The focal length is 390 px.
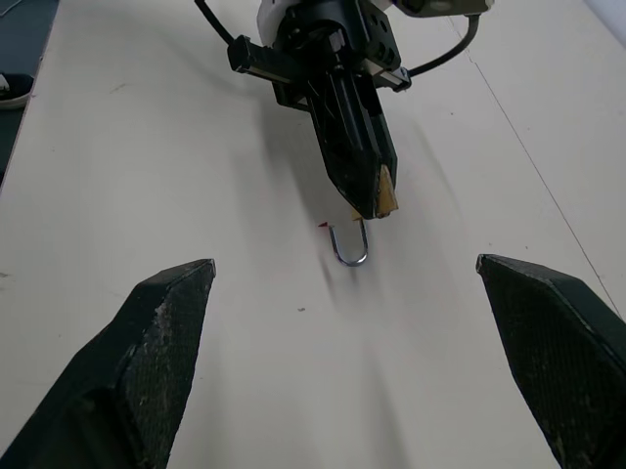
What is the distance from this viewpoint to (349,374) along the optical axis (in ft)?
0.644

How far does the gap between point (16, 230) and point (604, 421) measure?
0.732 ft

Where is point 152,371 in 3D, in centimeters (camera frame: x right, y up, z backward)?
(-2.7, -2.3, -6.5)

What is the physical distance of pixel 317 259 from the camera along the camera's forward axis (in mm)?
224

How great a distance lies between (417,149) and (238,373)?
221 millimetres

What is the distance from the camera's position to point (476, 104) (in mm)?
370

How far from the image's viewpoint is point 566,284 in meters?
0.073

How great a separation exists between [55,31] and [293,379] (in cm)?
26.4

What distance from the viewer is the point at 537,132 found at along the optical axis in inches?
15.04

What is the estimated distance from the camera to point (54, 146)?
0.686ft

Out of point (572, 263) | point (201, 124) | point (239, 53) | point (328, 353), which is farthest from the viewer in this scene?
point (572, 263)

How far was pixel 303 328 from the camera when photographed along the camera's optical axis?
200 mm

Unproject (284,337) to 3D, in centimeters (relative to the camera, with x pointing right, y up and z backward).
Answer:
(-1.2, -5.2, -19.4)

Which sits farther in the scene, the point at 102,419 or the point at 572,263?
the point at 572,263

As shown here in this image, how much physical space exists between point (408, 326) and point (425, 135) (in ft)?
0.567

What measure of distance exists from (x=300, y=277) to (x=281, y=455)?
0.285 feet

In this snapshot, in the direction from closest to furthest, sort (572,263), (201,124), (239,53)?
(239,53)
(201,124)
(572,263)

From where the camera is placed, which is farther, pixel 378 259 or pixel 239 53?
pixel 378 259

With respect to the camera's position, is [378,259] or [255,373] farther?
[378,259]

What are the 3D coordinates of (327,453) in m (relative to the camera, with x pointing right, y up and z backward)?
(0.009, -0.100, -0.173)

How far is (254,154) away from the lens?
0.247 meters

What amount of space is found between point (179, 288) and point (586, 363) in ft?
0.246

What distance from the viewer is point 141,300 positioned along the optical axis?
0.072 metres
